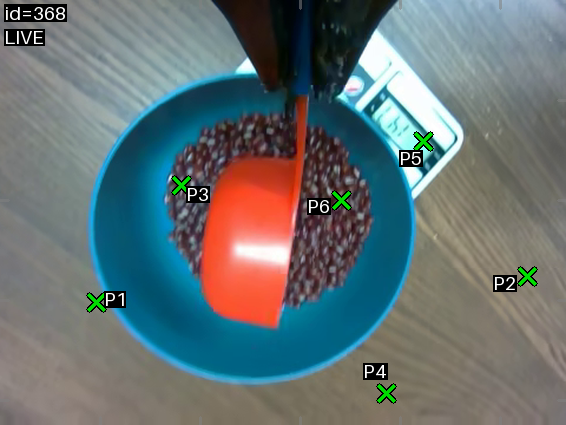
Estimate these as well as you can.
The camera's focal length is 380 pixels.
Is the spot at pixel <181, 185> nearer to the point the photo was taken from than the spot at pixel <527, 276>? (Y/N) Y
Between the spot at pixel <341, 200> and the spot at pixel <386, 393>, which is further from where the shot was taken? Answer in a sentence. Between the spot at pixel <386, 393> and the spot at pixel <341, 200>, the greater distance from the camera belongs to the spot at pixel <386, 393>.
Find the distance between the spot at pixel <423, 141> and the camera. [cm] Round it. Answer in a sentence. Along the camera's viewing axis, the spot at pixel <423, 141> is 28 centimeters out.
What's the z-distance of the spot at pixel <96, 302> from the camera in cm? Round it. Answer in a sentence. The camera sees the spot at pixel <96, 302> at a depth of 32 centimeters.
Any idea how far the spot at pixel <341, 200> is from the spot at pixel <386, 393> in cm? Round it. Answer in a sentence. Taking depth into account, the spot at pixel <341, 200> and the spot at pixel <386, 393> are 22 centimeters apart.
